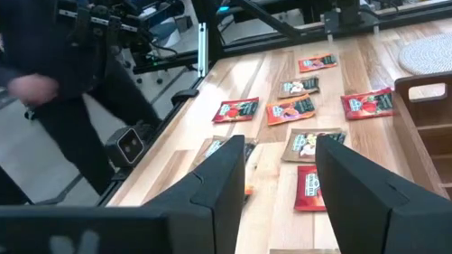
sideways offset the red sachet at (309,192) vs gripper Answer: right: 0.049 metres
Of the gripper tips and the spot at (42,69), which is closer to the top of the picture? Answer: the spot at (42,69)
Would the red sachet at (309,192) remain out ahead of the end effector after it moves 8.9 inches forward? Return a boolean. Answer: false
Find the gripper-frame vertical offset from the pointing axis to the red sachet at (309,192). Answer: down: 0.151 metres
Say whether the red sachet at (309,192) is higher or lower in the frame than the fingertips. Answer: lower
